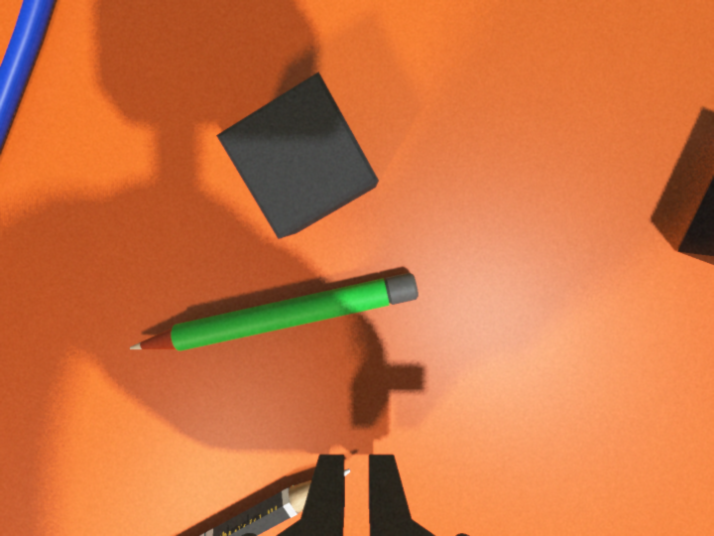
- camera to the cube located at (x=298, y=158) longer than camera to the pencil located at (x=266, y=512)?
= no
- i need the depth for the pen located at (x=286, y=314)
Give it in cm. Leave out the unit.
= 12.7
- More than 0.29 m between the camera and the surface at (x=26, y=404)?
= no
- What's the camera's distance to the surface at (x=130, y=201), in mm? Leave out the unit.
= 132
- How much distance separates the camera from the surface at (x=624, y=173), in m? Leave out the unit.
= 0.128
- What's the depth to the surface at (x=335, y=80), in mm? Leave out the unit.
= 126
